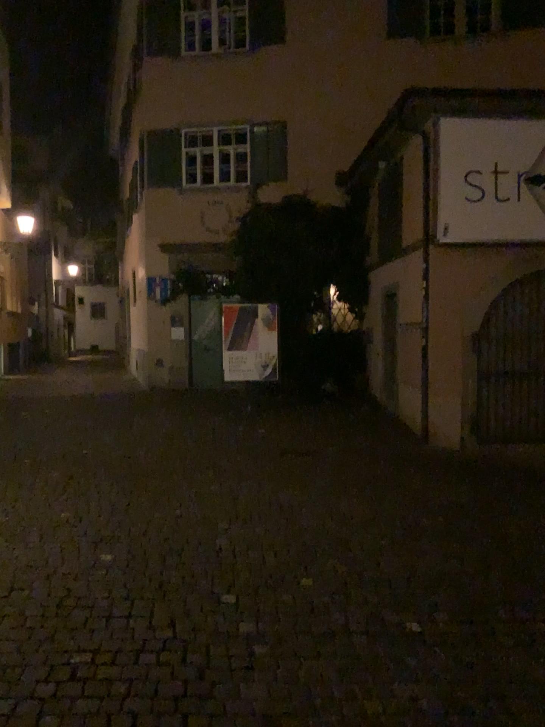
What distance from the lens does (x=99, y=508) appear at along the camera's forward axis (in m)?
4.84

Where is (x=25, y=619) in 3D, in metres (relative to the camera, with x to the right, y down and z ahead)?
(-1.26, 1.35, 3.09)

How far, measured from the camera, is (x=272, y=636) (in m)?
3.10

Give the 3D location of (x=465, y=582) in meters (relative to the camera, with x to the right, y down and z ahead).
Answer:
(1.25, 1.46, 3.89)

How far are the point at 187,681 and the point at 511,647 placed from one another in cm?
170

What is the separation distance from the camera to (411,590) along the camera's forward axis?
3.73 meters

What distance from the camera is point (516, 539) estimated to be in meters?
4.62

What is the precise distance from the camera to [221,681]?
2676 millimetres

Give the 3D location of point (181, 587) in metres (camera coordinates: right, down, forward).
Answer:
(-0.53, 1.37, 3.57)

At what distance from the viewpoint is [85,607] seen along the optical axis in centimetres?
323

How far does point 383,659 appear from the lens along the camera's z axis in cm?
295

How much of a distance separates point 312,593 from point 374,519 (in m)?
1.48

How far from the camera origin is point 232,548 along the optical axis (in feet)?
13.9

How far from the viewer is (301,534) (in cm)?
458
